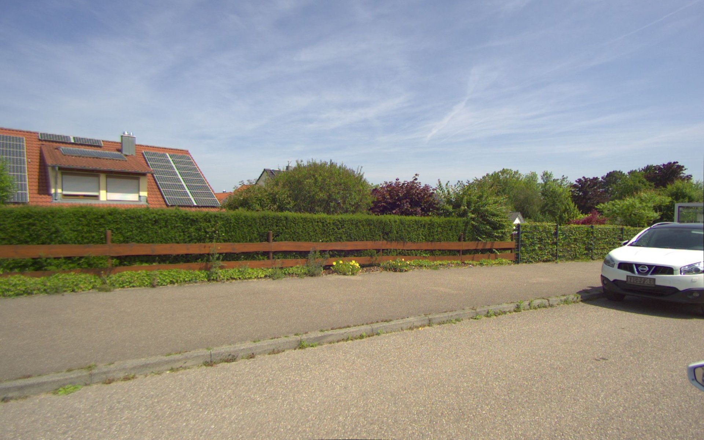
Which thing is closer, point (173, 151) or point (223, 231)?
point (223, 231)

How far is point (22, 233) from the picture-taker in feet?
19.0

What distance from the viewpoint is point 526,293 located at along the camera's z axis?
6976 millimetres

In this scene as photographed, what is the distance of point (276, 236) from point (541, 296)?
5.51 metres

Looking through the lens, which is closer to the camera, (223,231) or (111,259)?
(111,259)

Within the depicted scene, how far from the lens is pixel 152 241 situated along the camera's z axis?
6.74 m

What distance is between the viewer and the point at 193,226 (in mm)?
7151

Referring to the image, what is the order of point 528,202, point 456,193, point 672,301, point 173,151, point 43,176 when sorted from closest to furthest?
1. point 672,301
2. point 456,193
3. point 43,176
4. point 173,151
5. point 528,202

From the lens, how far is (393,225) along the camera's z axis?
965 centimetres

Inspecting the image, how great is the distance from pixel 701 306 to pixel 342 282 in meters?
6.33

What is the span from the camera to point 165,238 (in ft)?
22.6

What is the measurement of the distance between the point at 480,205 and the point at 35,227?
444 inches

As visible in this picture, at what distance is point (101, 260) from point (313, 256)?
4.04m

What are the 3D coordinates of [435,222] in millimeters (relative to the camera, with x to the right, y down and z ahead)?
(2332, -19, 10432)

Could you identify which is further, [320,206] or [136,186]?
[136,186]

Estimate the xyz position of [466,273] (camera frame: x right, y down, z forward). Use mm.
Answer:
(2779, 1210, 8995)

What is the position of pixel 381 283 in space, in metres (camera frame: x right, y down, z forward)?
(0.55, 1.17, 7.26)

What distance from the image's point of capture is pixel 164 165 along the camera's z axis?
23047 millimetres

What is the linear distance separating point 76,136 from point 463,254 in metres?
23.5

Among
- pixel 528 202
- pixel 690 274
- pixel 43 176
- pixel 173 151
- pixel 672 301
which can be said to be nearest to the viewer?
pixel 690 274

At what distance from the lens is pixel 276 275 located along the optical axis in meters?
7.64

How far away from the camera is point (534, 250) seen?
12946mm

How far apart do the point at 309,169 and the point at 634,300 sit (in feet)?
25.6
